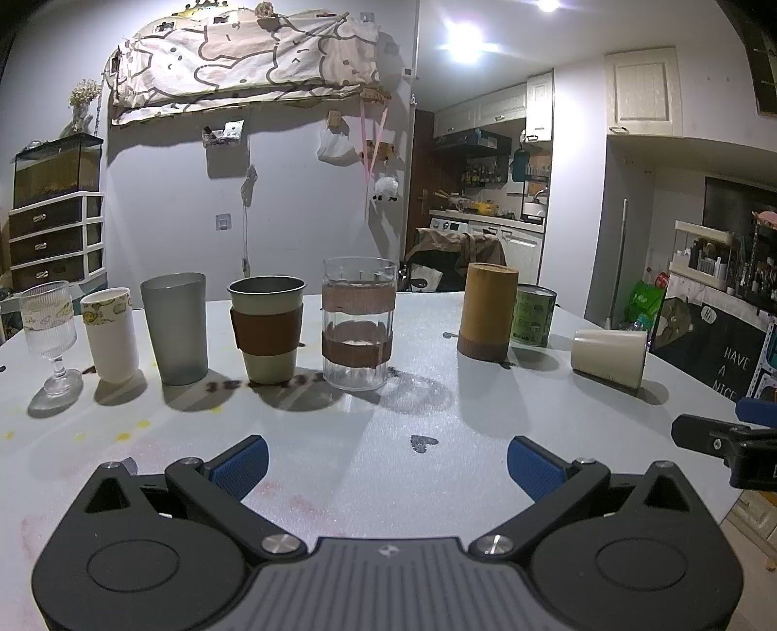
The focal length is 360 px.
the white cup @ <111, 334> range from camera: 0.302 m
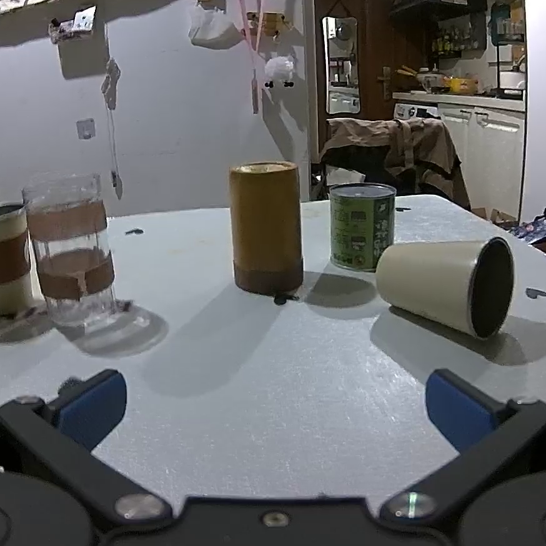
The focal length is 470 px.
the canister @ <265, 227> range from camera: 0.425 m
